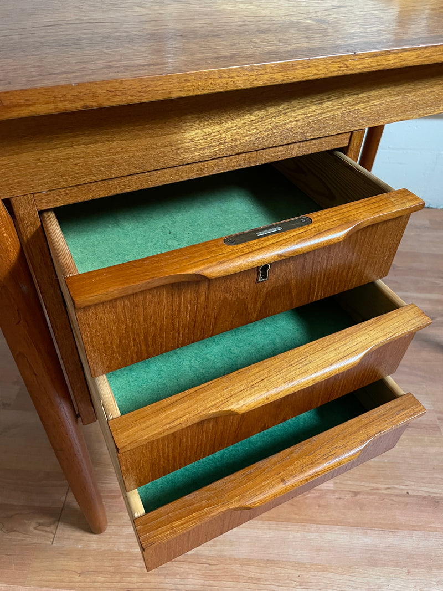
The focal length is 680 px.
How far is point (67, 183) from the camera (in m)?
0.71
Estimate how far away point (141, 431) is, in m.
0.67
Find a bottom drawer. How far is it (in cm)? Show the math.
Location: (268, 469)
Edge pixels: (139, 536), (413, 396)
Apparent size = sqrt((413 - 139)^2 + (536 - 396)^2) = 308 px
True size ≈ 35.0 cm
Distance = focal length * true size / apparent size = 680 * 35.0 / 308 = 77.3 cm
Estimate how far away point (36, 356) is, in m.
0.81
